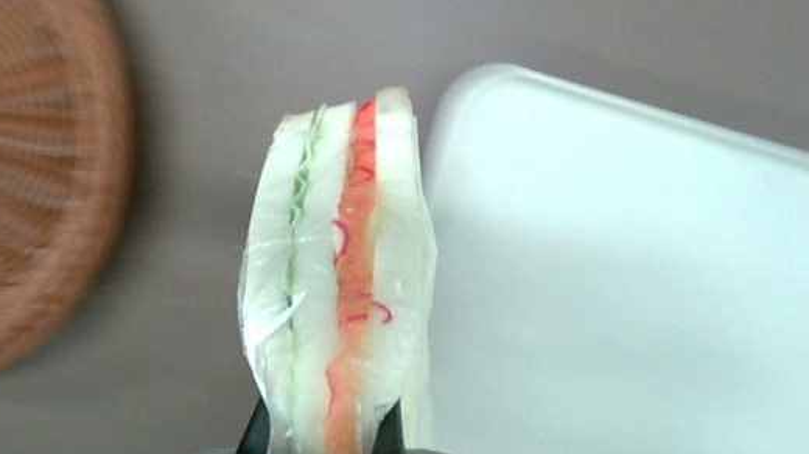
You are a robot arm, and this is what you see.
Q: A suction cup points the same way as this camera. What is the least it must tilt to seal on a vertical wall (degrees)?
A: 79
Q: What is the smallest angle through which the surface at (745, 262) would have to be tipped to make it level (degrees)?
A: 1
